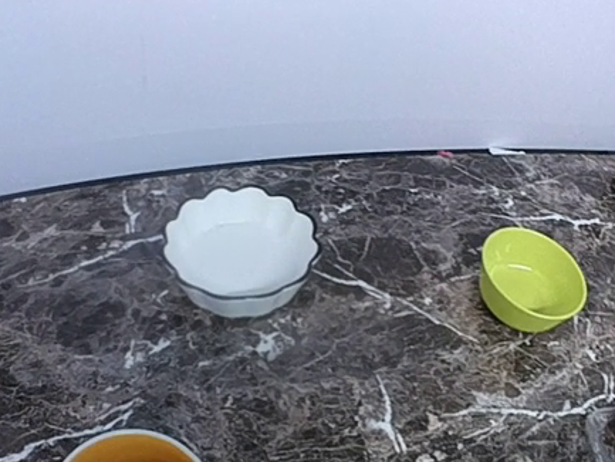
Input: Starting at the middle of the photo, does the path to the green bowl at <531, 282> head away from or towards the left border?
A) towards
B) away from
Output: B
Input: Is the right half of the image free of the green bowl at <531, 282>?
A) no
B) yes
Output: A
